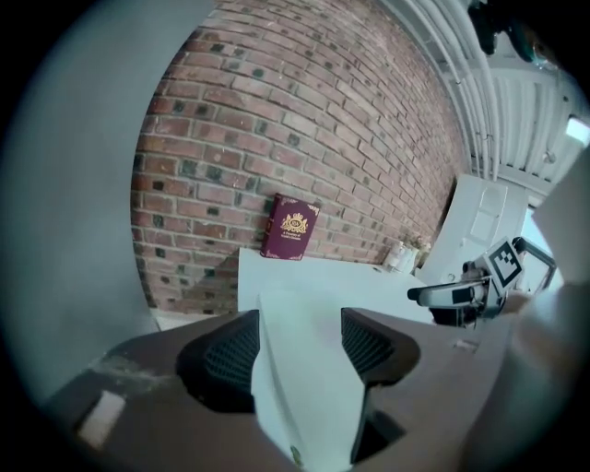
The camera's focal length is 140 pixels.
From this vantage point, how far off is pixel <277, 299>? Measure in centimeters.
Depth: 32.1 centimeters.
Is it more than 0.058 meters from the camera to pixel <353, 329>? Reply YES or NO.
YES
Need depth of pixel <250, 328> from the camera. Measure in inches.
That's 2.9 inches.
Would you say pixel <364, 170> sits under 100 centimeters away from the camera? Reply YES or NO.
YES
